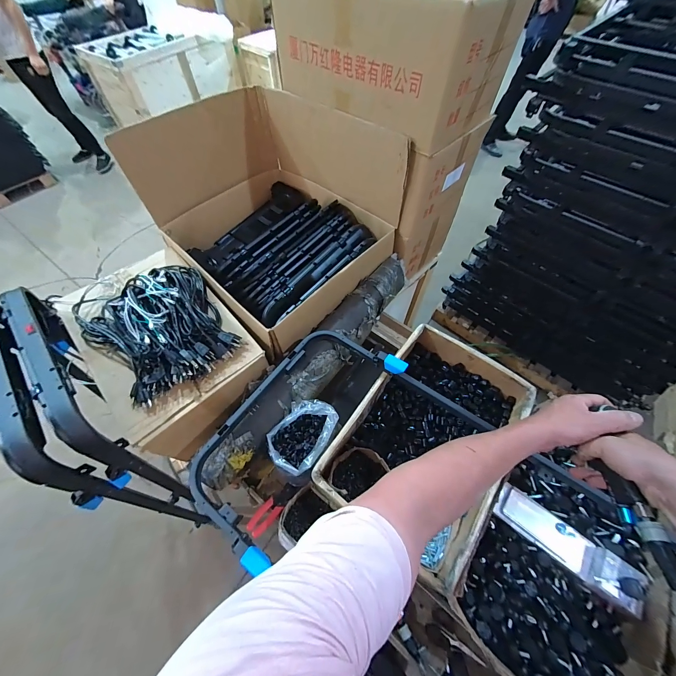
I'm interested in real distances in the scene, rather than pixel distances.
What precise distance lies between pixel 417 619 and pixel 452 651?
8.7 cm

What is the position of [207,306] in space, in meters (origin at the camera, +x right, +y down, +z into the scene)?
(-0.369, -0.090, 0.807)

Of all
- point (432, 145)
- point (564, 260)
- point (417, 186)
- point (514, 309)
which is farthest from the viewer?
point (514, 309)

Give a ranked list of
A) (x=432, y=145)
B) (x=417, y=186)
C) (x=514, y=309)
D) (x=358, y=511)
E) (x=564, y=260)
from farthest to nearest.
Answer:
(x=514, y=309) → (x=564, y=260) → (x=417, y=186) → (x=432, y=145) → (x=358, y=511)

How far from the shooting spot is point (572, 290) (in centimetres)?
130.0

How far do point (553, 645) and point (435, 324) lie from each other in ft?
5.12

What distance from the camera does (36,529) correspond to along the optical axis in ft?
4.46

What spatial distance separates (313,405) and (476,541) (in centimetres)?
44.0

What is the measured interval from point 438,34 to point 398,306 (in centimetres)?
103.1

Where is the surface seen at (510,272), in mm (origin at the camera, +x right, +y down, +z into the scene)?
(932, -355, 1544)

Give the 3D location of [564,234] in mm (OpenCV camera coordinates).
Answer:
(956, -436, 1204)

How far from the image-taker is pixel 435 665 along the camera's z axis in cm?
63.2

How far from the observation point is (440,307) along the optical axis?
1.83m

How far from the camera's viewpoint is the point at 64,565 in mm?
1300

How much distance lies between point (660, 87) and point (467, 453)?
3.641 ft

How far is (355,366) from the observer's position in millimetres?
1037

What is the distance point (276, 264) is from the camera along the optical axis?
0.83 meters

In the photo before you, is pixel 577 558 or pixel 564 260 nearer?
pixel 577 558

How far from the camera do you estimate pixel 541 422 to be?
45.1 cm

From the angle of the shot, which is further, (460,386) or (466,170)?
(466,170)

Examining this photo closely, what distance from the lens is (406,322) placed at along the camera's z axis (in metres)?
1.59

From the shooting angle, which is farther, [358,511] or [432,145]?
[432,145]

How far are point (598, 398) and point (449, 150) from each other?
0.68m
